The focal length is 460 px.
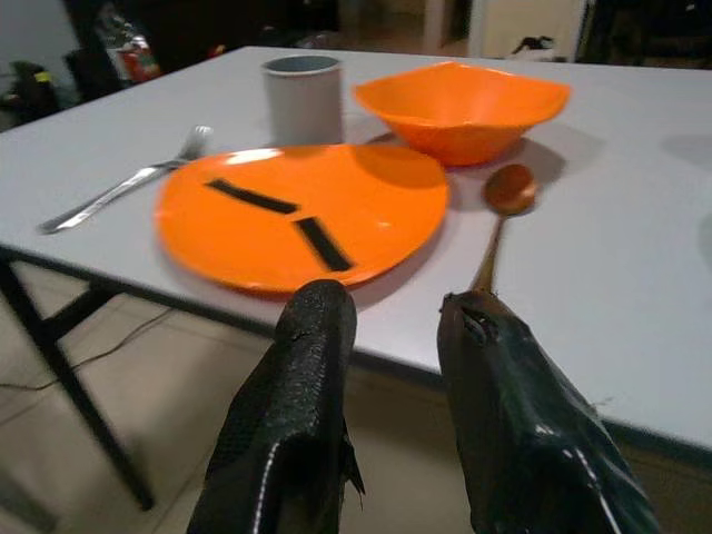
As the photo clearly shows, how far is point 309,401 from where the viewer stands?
2.36 inches

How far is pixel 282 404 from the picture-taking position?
60 millimetres

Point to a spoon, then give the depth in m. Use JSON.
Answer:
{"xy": [507, 206], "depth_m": 0.371}

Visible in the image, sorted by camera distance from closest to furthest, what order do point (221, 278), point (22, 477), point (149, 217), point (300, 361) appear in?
point (300, 361) → point (221, 278) → point (149, 217) → point (22, 477)

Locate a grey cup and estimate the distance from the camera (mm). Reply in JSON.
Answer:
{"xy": [302, 99], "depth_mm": 427}

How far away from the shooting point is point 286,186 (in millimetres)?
402

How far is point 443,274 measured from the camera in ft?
1.03

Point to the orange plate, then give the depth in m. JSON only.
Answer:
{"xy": [299, 210], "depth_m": 0.371}

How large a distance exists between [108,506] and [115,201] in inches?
27.81

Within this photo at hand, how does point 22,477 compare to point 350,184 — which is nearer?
point 350,184

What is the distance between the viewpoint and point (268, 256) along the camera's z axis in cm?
32.2

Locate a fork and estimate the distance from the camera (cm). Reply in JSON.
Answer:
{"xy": [121, 190], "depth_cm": 41.5}

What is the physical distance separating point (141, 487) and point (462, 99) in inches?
33.01

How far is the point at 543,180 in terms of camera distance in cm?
40.8

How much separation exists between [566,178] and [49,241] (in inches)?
17.33

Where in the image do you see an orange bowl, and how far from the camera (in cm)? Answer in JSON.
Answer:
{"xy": [462, 106], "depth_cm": 49.1}

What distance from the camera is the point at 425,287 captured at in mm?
305

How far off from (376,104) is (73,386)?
61.5 centimetres

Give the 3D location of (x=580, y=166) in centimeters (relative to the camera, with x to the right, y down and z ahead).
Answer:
(20.7, -9.5, 42.6)

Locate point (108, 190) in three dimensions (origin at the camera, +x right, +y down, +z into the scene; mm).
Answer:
(-229, -70, 412)

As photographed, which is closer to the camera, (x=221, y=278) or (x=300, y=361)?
(x=300, y=361)

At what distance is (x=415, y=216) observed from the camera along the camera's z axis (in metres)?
0.35
